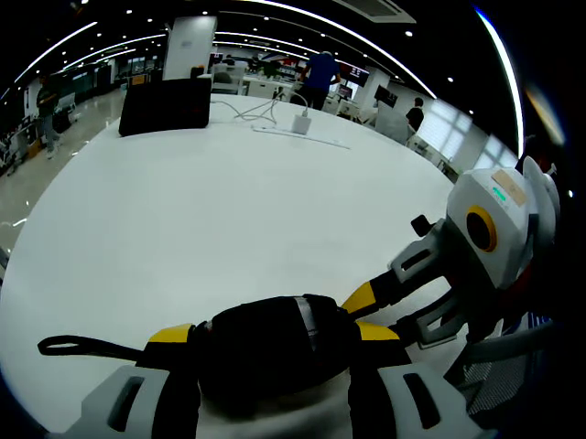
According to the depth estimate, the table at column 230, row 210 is 221 millimeters from the camera.
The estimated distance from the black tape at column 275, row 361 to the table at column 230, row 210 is 186 millimeters.
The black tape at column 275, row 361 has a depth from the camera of 59 millimeters.
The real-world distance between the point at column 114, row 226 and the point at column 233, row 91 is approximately 2993 millimeters.
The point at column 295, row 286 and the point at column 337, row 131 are 708 millimeters apart.
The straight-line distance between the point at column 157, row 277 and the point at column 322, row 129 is 682 millimeters.
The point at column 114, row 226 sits 157 millimeters from the camera.
